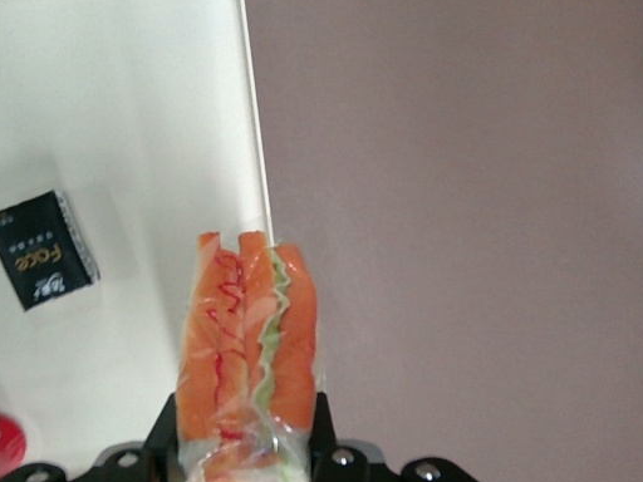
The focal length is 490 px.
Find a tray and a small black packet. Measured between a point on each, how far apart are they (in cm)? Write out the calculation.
Tray: at (96, 83), depth ~ 35.9 cm
Small black packet: at (45, 259), depth ~ 33.6 cm
Gap in the image plane ~ 13.3 cm
Depth gap = 35.9 - 33.6 = 2.3 cm
Straight-line distance = sqrt(gap in the image plane**2 + depth gap**2) = sqrt(13.3**2 + 2.3**2) = 13.5 cm
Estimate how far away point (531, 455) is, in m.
0.409
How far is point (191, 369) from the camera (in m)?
0.154
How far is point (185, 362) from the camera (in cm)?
15.8
